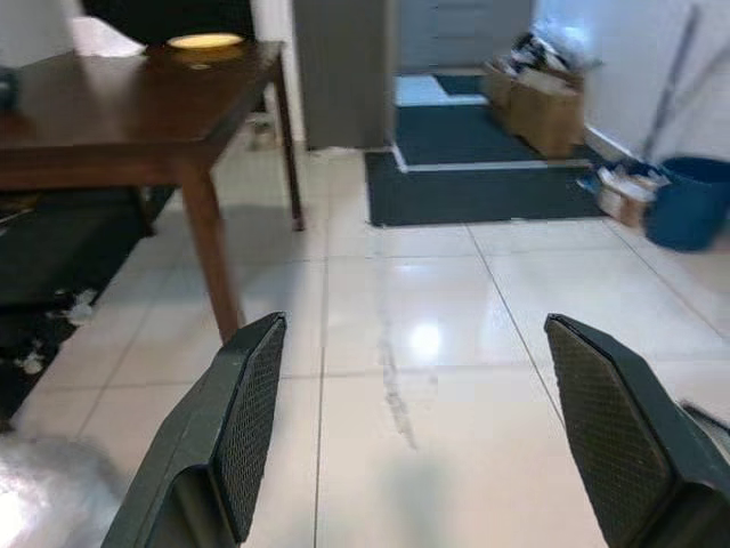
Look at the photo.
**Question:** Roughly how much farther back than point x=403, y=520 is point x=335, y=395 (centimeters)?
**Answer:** I'd say 23.5 cm.

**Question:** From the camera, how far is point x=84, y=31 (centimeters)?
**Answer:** Its depth is about 124.8 cm.

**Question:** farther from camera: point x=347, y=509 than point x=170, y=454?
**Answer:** yes

